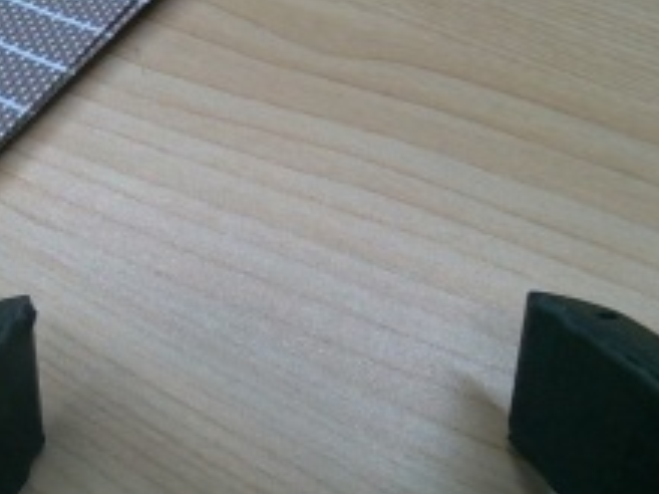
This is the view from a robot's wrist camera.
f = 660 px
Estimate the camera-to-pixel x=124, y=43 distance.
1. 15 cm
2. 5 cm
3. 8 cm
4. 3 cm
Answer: 1
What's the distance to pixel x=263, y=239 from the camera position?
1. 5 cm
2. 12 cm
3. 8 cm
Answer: 2
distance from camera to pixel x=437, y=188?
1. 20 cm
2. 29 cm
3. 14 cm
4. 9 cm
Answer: 3
